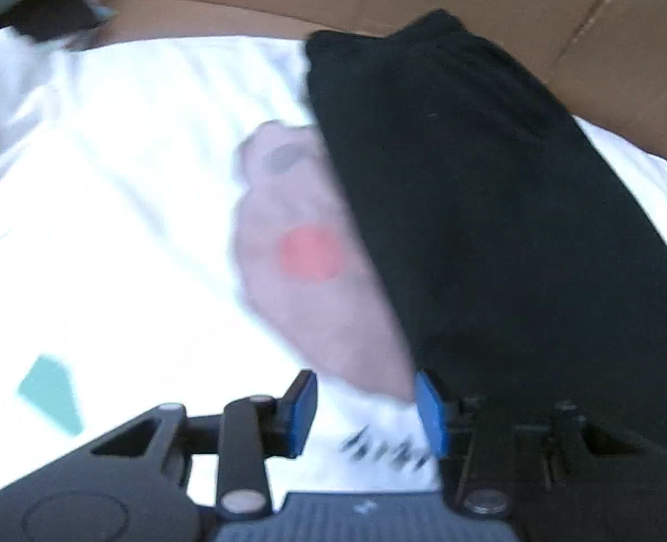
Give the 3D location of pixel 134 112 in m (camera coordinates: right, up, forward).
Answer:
(-0.149, 0.117, 0.263)

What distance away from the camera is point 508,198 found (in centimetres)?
24.0

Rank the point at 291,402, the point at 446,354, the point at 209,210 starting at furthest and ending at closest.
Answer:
the point at 209,210
the point at 446,354
the point at 291,402

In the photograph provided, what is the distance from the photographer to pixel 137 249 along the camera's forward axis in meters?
0.228

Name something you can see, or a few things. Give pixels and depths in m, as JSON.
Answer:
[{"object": "white bedding", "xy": [119, 168], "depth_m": 0.245}]

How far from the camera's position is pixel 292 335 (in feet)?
0.740

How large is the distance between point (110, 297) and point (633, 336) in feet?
1.094

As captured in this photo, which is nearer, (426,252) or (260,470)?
(260,470)

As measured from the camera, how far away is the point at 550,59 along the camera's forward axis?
1.079ft

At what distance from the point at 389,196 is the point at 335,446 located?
14.3cm

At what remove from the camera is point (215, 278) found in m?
0.231

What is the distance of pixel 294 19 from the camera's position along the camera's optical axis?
0.345m

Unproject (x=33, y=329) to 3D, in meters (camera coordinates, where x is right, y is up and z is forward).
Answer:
(-0.181, -0.033, 0.197)

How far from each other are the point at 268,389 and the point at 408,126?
6.94 inches

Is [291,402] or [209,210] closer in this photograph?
[291,402]

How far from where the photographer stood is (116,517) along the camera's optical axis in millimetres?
49

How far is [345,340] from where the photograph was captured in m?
0.230

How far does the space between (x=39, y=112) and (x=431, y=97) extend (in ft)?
0.964
